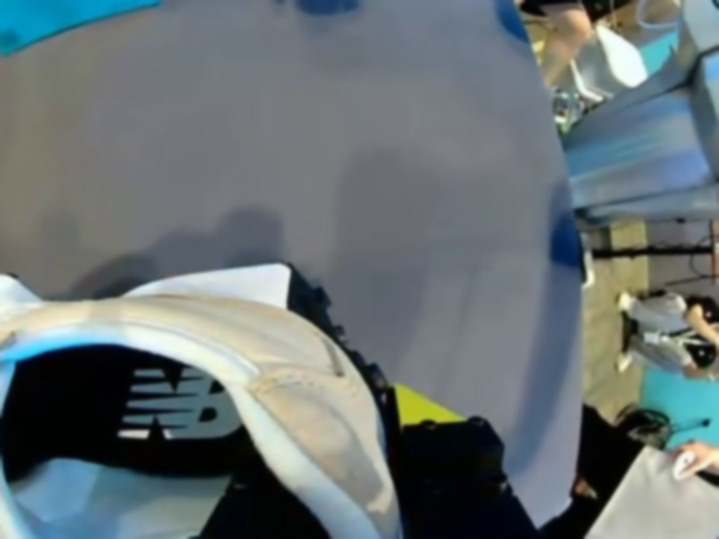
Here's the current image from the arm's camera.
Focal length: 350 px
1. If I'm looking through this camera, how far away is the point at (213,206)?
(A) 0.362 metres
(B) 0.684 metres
A
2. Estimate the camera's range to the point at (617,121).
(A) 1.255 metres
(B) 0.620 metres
B
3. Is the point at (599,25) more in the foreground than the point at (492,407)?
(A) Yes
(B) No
B
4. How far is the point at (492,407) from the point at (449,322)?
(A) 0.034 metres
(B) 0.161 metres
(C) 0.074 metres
B
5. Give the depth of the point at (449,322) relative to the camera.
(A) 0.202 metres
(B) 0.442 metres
B
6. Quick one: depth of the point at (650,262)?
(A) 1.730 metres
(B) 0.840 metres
A
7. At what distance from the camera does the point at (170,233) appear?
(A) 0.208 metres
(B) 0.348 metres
B
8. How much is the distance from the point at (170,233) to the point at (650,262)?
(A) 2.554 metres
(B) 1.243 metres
A
